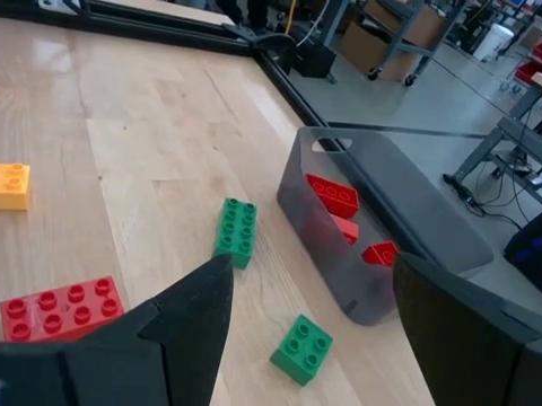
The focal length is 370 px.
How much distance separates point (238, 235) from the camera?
31.9 centimetres

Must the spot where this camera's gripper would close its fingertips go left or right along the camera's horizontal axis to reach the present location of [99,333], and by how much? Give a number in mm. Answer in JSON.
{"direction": "left", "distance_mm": 41}

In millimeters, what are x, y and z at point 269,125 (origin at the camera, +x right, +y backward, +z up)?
(-2, -507, 106)

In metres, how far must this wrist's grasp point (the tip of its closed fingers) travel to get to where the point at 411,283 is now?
0.029

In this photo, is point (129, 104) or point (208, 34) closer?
point (129, 104)

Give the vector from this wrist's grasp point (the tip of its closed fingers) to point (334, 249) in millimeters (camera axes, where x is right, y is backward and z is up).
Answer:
(45, -217, -23)

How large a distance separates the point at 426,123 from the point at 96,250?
3262mm

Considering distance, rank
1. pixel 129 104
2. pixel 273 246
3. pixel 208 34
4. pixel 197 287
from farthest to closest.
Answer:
pixel 208 34 → pixel 129 104 → pixel 273 246 → pixel 197 287

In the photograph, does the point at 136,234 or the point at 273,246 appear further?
the point at 273,246

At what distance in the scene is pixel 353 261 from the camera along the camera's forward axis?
12.07 inches

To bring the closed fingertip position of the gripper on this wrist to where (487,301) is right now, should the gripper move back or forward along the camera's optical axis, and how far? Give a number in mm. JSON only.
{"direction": "back", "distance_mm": 37}

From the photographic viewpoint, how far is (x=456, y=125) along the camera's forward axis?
3.373 m

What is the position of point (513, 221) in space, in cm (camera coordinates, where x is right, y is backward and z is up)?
(162.8, -242.2, -12.5)

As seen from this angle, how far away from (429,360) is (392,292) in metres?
0.214

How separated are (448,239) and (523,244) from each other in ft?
7.042

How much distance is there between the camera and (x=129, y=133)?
1.284 ft

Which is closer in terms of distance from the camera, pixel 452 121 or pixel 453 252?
pixel 453 252

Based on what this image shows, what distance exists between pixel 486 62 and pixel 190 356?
5.359 meters

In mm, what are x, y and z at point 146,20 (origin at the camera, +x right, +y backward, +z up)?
(-192, -564, 280)

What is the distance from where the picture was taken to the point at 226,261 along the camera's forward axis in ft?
0.330

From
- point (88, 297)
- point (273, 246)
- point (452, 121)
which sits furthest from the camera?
point (452, 121)

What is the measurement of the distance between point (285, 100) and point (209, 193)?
0.268 metres

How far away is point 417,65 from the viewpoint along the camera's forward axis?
3651 millimetres

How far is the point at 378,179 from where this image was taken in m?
0.434

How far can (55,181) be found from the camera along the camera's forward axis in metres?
0.314

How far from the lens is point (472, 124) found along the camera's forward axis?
3.565 metres

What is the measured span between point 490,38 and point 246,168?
16.480 feet
